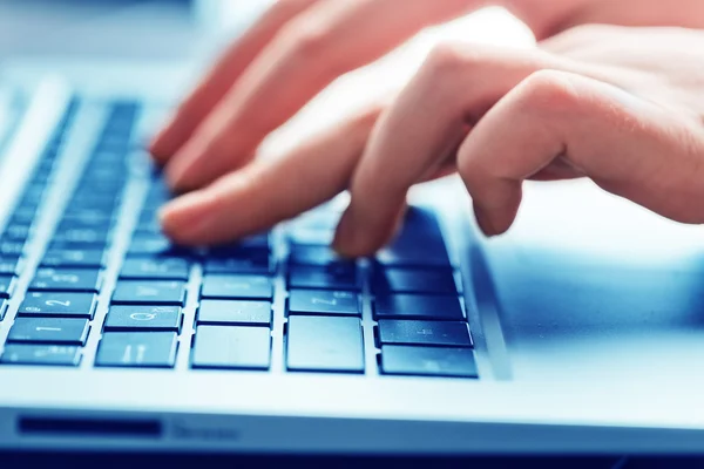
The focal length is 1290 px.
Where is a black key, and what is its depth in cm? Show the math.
Location: (428, 361)
Edge pixels: (381, 358), (475, 364)
Size in pixels = sqrt((475 - 381)^2 + (364 - 358)^2) = 94 px
Physical size ≈ 1.6 cm
Depth = focal length * physical size / size in pixels = 1290 * 1.6 / 94 = 22.0 cm
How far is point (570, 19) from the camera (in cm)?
29.2
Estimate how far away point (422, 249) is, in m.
0.26
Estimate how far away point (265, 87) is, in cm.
29.3
